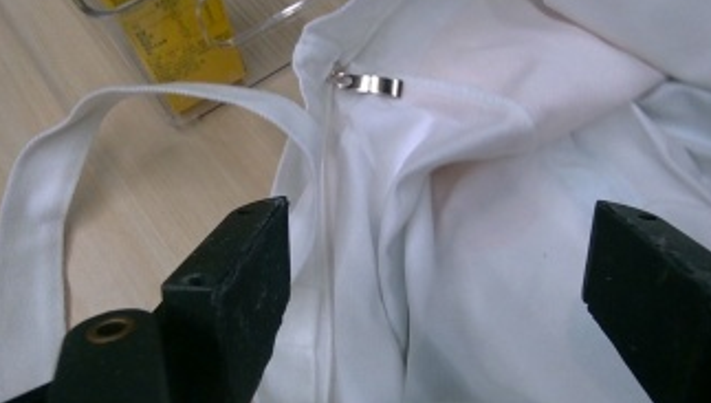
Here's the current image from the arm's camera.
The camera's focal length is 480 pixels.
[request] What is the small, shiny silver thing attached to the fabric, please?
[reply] A zipper pull
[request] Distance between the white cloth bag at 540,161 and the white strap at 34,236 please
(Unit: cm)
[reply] 22.3 centimetres.
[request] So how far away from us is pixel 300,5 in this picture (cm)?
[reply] 27.1 centimetres.
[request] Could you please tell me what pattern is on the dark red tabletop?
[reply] The tabletop isn't dark red; it is a light beige surface with a faint wood-like grain.
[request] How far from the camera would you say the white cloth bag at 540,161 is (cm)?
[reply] 22.2 centimetres.
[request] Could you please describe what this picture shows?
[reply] A white fabric item with a zip and a looped strap lies on a light wood-look surface between two dark gripper fingers, with a clear plastic container holding something yellow near the top left.
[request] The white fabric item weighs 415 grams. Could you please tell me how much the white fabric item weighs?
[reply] The white fabric item weighs 415 grams.
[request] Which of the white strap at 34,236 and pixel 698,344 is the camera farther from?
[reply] The white strap at 34,236.
